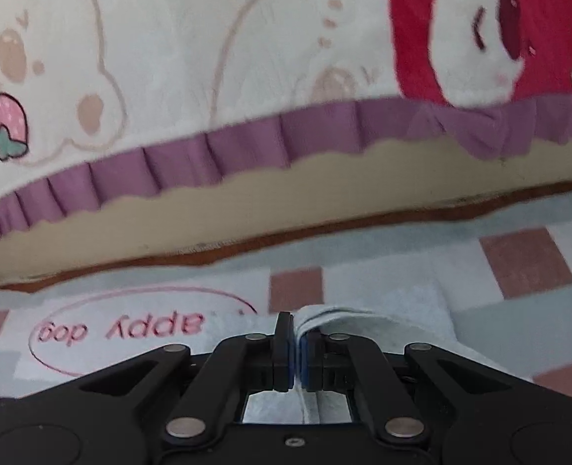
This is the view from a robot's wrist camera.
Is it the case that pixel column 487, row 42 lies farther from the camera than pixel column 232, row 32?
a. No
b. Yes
a.
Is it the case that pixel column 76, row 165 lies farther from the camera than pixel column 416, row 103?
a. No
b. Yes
b.
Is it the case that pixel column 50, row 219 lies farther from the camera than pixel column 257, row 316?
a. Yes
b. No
a.
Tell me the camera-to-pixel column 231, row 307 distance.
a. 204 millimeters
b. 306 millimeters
b.
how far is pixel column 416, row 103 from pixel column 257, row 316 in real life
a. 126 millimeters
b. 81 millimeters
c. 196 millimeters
c.
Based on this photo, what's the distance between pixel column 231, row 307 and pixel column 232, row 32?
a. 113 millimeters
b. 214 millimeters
b.
